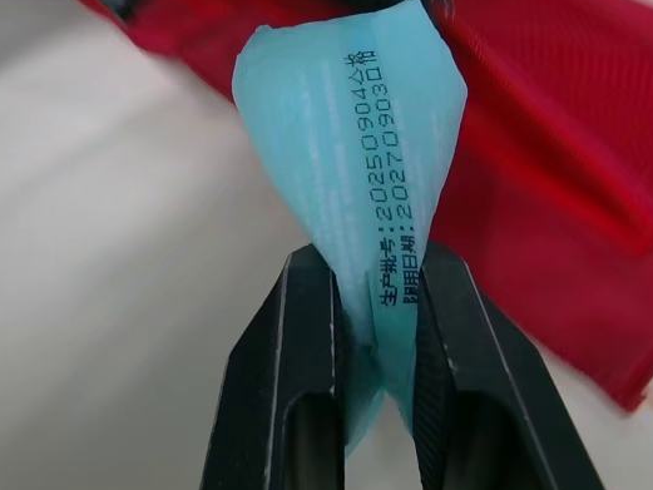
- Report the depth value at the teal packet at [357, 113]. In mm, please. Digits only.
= 81
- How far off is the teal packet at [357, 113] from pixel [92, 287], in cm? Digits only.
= 11.1
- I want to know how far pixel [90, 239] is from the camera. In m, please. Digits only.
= 0.158
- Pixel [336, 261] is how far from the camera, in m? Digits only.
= 0.074
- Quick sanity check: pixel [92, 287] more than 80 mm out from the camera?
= Yes.
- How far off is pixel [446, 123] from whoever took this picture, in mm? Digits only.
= 89
